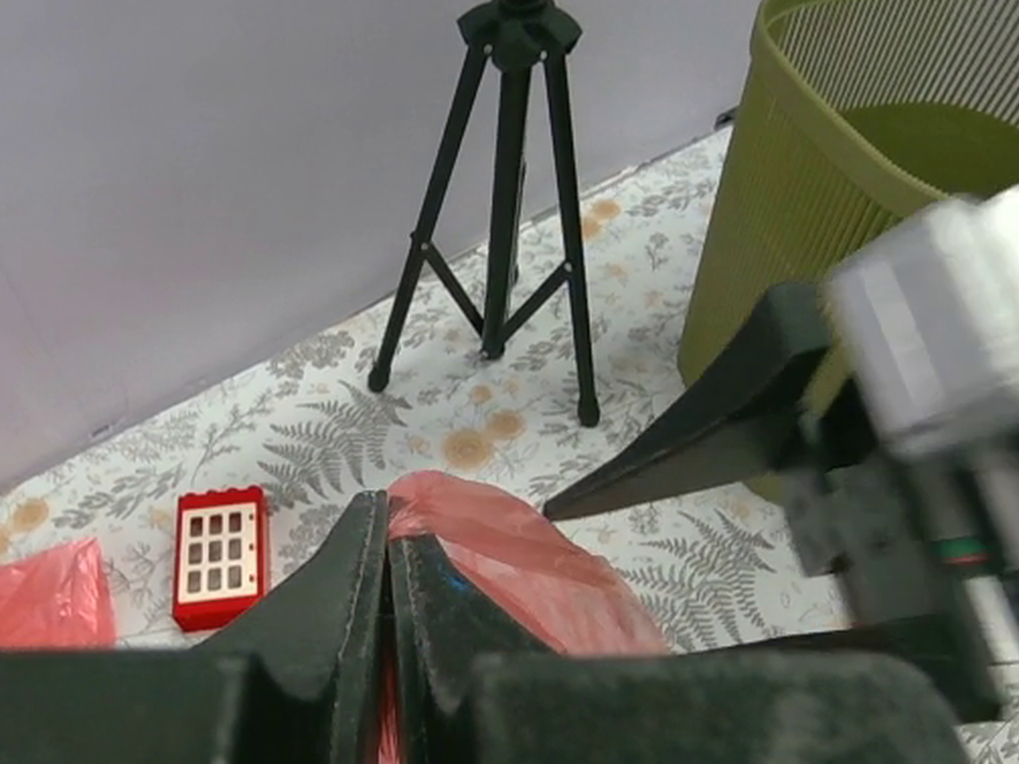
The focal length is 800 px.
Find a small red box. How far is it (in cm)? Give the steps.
Location: (219, 558)
Endpoints: (175, 559), (266, 559)
Apparent span = 266 - 175 = 91 px
Physical span: about 6.5 cm
Depth = focal length * physical span / apparent span = 800 * 6.5 / 91 = 57.1 cm
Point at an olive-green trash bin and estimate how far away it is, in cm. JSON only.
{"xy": [904, 82], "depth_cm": 54.8}
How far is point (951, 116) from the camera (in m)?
0.559
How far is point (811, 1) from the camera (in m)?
0.493
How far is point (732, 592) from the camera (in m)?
0.568
